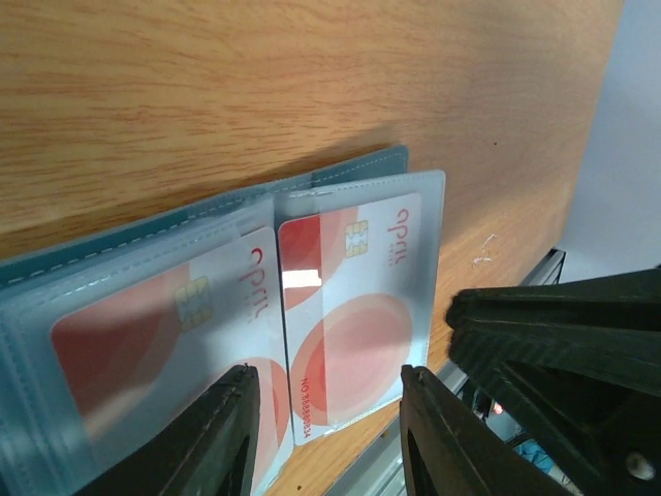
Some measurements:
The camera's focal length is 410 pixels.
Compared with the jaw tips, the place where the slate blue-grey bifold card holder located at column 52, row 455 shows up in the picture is lower.
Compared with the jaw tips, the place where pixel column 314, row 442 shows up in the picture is lower.
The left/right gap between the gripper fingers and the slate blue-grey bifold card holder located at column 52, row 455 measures 50 mm to the left.
